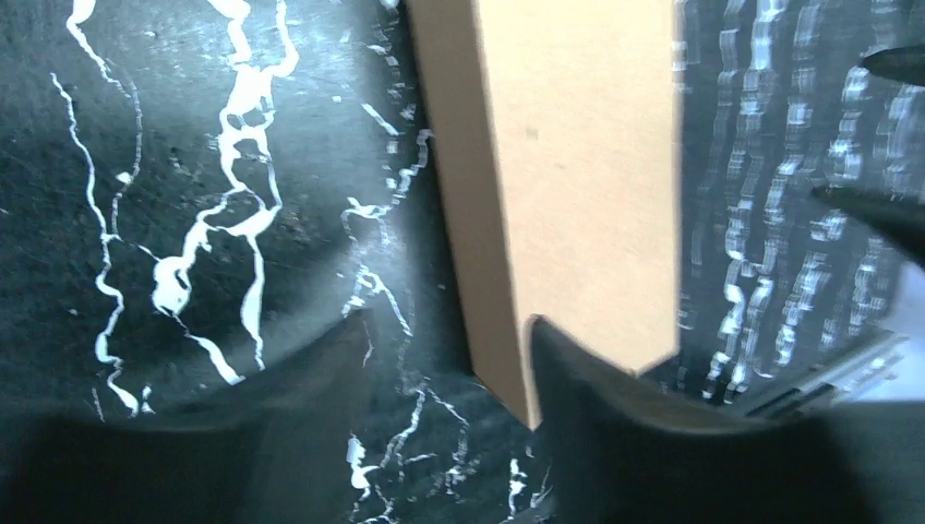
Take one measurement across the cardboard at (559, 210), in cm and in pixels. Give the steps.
Real size ≈ 10.4 cm
Edge pixels: (445, 214), (678, 206)
Size in pixels = √((678 − 445)² + (214 − 206)²) = 233 px
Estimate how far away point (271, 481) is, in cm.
7.2
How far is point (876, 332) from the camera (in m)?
0.573
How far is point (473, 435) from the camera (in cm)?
25.7
